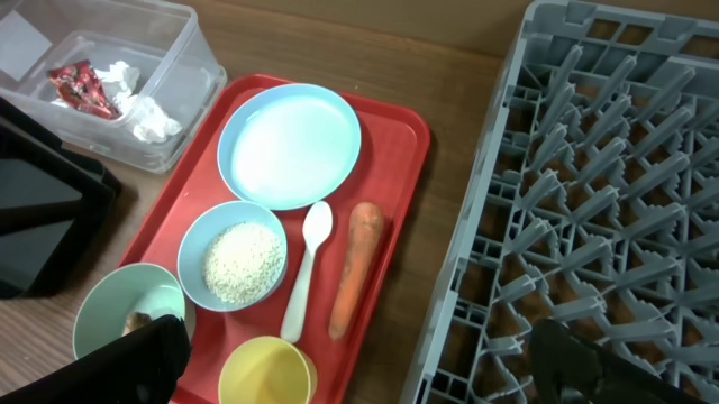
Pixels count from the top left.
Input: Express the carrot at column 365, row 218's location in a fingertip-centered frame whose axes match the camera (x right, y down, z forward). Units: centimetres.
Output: 1.1, -1.7, 29.5
